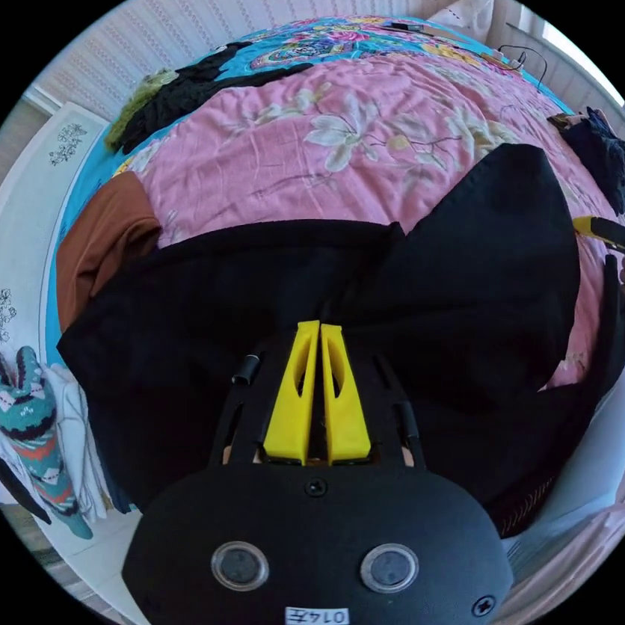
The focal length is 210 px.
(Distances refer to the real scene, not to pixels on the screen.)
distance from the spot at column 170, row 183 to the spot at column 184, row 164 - 0.04 m
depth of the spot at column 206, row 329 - 0.20 m
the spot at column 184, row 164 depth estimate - 0.28 m
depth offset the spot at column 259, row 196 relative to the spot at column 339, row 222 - 0.04 m
